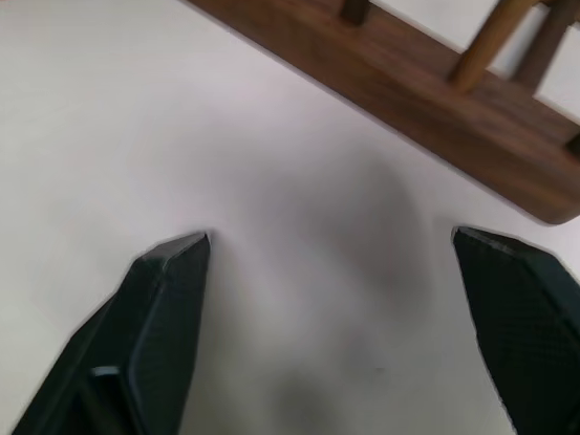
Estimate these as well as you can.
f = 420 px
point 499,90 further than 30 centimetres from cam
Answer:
no
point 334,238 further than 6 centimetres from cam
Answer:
yes
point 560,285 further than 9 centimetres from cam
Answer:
no
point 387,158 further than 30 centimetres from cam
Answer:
no
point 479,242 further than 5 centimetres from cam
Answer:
yes
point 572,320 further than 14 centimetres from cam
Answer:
no
